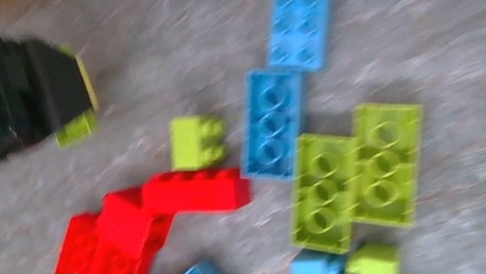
1. If the chunky red block at (205, 191) stays put and the blue lego at (317, 273) is nudged sideways toward it, is the blue lego at (317, 273) nudged left or right?
Left
2. Sharing only one half of the picture, left or right, which half would mostly leave out the blue lego at (317, 273)?
Left
